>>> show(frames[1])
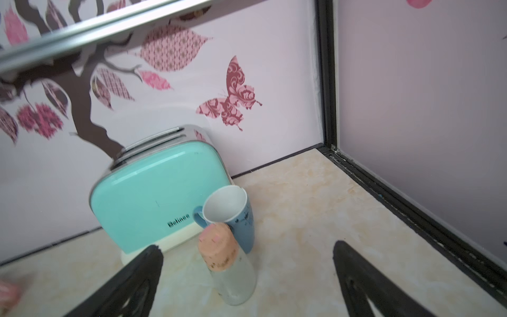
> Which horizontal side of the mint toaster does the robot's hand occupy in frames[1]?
right
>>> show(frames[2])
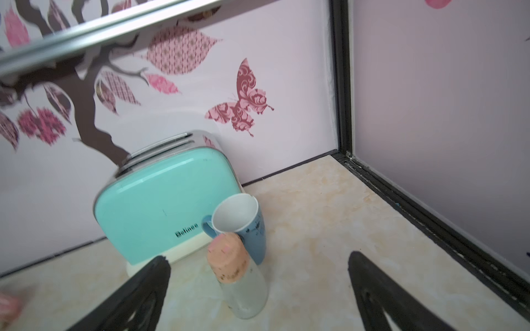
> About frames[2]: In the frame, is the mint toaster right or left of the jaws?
left
